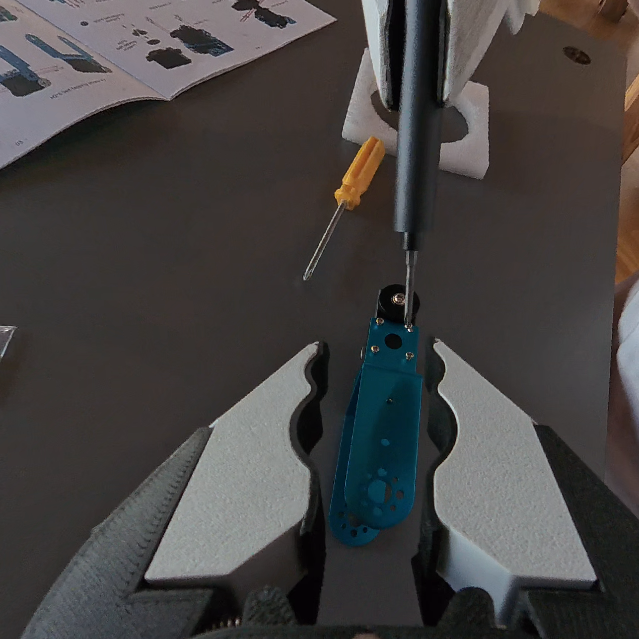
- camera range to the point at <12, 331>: 22.1 cm
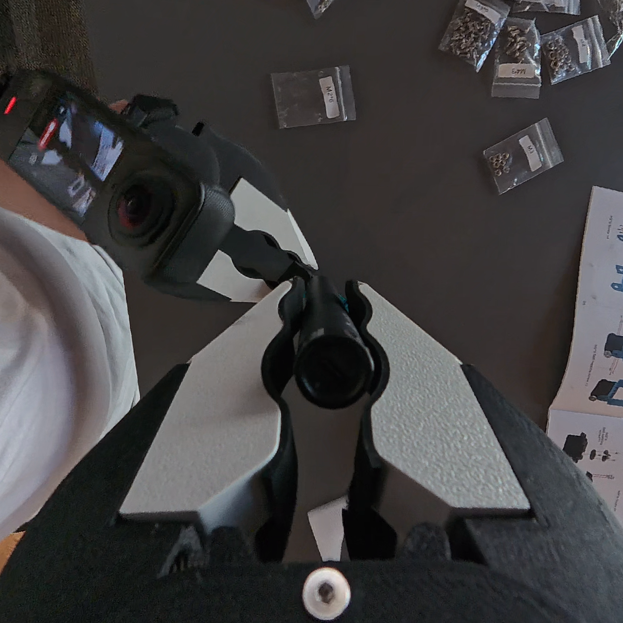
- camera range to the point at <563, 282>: 34.5 cm
